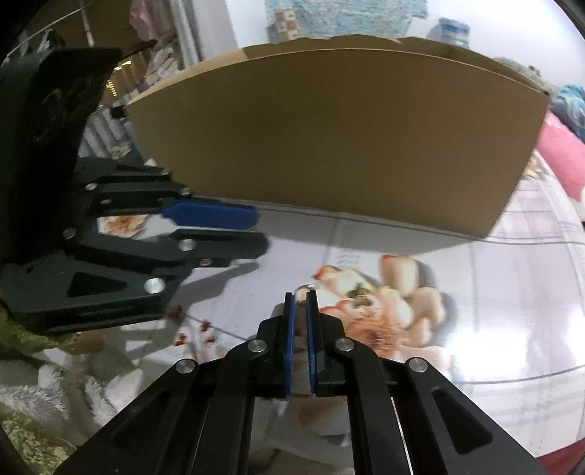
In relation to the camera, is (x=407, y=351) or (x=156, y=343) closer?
(x=407, y=351)

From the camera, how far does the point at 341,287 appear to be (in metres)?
0.124

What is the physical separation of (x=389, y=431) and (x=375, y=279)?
0.093 meters

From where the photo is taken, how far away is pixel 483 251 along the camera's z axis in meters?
0.114

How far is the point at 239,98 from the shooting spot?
0.106 meters

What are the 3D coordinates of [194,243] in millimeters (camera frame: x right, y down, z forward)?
(-44, 2, 99)

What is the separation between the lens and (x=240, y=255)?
4.45 inches

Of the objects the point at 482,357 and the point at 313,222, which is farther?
the point at 313,222

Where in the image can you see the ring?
[305,287]

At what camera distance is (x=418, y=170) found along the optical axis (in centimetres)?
10.5

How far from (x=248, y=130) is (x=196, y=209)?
54 mm

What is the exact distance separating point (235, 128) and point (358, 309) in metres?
0.123

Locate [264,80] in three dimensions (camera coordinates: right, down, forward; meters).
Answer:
(-0.014, -0.075, 0.093)

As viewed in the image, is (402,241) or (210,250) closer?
(210,250)

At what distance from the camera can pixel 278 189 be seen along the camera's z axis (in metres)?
0.159

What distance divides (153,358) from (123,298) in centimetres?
7.8

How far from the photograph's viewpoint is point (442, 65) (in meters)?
0.058

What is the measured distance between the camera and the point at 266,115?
0.366 feet
